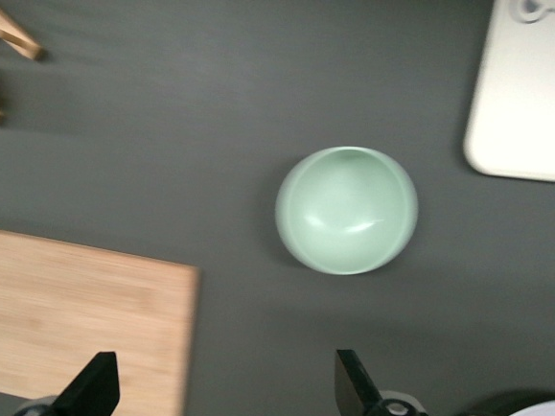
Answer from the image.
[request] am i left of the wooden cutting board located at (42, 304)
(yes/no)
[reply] No.
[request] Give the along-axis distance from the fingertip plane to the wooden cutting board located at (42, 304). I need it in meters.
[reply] 0.33 m.
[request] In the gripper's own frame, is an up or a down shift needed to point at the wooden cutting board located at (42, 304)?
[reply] Down.
